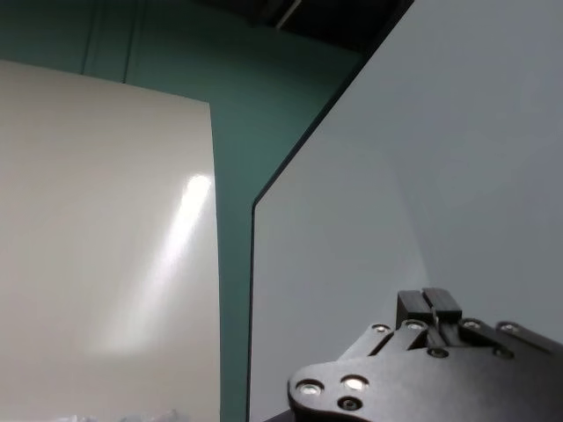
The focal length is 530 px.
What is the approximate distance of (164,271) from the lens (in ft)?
4.367

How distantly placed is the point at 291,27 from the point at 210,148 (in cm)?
78.3

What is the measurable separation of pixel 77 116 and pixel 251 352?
1.010m

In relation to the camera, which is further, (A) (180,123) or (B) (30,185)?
(A) (180,123)

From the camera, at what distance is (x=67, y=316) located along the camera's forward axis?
1179 mm

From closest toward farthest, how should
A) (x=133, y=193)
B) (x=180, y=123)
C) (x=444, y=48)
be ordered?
(x=444, y=48) → (x=133, y=193) → (x=180, y=123)

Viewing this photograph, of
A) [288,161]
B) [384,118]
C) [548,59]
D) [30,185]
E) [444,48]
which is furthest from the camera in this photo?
[30,185]

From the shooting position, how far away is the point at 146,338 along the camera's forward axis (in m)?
1.213

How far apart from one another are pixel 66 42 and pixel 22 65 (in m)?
0.212

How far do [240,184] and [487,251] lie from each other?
143.5 centimetres

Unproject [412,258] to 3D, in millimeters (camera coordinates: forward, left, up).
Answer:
(471, -108, -36)

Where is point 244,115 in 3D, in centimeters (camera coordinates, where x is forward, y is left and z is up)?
(190.2, 16.0, 36.8)

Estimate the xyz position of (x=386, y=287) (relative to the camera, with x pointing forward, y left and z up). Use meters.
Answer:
(0.501, -0.091, -0.065)

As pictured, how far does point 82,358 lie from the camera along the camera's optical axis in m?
1.138

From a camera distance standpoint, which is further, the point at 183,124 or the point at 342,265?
the point at 183,124

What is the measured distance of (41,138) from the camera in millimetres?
1438

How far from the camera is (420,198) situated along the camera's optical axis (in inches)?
18.74

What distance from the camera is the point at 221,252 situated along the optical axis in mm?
1653

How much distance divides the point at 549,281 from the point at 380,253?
0.671 ft

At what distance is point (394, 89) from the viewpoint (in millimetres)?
555

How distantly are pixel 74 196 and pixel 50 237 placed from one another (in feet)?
0.460

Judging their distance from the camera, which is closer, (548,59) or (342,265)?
(548,59)

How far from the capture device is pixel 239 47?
2020mm
